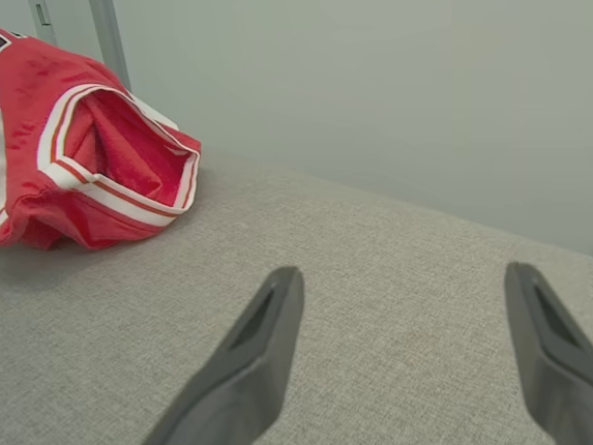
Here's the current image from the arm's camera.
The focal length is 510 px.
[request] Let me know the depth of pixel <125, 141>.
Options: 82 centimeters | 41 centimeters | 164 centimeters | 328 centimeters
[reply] 41 centimeters
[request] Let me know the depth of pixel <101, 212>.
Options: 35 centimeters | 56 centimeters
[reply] 35 centimeters
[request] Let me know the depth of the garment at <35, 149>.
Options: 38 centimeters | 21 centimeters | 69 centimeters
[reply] 38 centimeters
